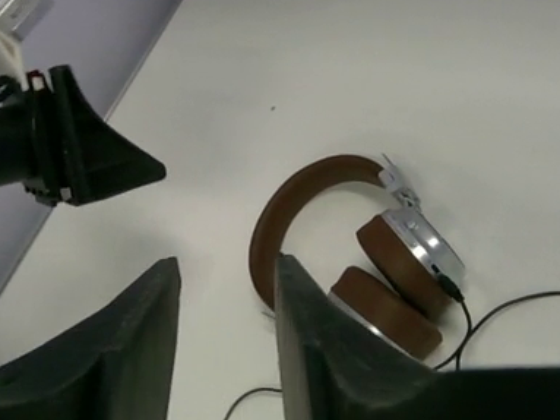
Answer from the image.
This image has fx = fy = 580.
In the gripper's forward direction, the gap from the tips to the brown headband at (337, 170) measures 0.265 m.
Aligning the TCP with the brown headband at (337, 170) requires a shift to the right.
